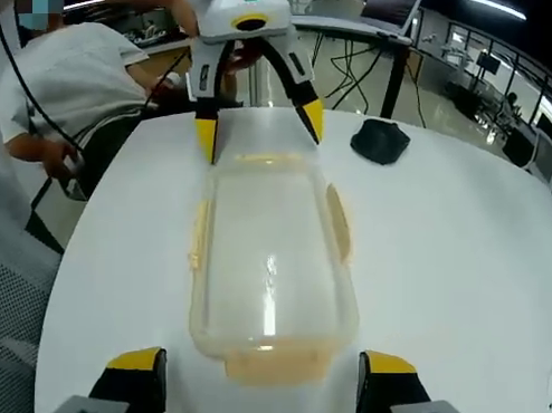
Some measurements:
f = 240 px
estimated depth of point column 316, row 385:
114 mm
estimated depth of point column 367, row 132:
261 mm
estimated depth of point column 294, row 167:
246 mm
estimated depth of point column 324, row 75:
2220 mm
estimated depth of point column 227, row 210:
204 mm
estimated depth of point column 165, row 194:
215 mm
